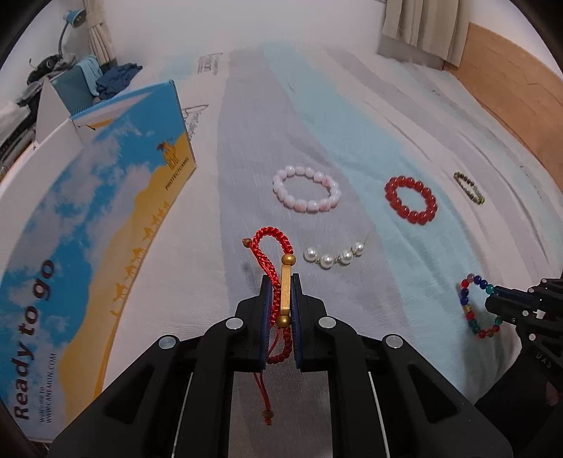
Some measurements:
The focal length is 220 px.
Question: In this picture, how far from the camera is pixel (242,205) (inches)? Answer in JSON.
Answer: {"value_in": 8.6}

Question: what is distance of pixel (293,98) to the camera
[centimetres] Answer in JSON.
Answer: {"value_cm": 42.1}

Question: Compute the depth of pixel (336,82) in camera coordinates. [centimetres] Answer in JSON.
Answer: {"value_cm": 52.7}

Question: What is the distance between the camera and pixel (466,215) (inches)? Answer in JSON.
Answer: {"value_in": 8.6}

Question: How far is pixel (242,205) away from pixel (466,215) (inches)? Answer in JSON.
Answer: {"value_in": 11.8}

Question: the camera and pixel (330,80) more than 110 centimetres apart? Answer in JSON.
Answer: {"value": false}

